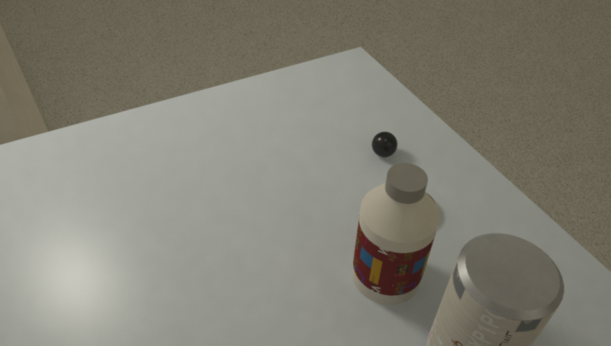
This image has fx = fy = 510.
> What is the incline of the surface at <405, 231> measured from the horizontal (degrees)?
54
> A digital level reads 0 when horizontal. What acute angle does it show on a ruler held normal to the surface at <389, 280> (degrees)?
0
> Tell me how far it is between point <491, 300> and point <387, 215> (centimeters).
10.0
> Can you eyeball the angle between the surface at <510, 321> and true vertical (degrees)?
2
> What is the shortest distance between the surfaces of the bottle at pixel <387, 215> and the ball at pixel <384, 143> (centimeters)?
11.8
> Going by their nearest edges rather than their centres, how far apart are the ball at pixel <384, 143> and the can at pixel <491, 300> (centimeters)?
19.7
